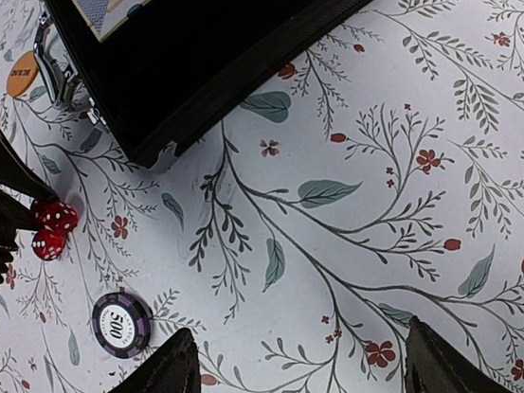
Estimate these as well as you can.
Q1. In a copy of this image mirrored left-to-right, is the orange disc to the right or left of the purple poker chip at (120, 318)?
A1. right

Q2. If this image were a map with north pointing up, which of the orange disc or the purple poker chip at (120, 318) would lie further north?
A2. the orange disc

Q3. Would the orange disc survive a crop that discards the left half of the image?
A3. no

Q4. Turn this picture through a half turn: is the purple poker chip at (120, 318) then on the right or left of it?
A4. right

